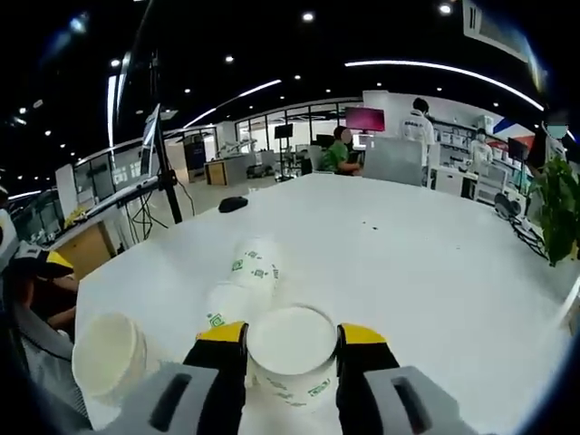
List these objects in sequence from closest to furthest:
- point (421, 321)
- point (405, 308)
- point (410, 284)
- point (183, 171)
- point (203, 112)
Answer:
1. point (421, 321)
2. point (405, 308)
3. point (410, 284)
4. point (203, 112)
5. point (183, 171)

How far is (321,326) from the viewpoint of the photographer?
9.8 centimetres

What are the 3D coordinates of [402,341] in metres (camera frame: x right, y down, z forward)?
(0.122, 0.118, 0.157)

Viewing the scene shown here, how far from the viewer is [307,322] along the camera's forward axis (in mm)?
102

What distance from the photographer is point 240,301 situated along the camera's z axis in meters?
0.157

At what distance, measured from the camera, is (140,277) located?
28.2 centimetres

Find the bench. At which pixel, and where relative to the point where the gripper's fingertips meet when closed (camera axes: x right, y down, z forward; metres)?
(435, 263), offset (0.246, -0.001, 0.138)

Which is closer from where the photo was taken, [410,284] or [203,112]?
[410,284]

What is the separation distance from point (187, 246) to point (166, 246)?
0.069m

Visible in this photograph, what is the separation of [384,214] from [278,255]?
368mm

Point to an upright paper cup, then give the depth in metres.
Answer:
(293, 349), 0.086 metres

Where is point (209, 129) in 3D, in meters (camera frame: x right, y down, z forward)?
(-2.613, -3.352, 5.100)

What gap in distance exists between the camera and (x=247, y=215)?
529 mm

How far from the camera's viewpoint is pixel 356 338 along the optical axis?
0.285 feet

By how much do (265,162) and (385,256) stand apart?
16.428ft

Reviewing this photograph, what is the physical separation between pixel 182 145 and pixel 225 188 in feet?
8.081

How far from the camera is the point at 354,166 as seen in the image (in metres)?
2.134

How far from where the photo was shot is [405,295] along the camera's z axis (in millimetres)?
216

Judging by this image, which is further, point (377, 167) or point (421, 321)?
point (377, 167)
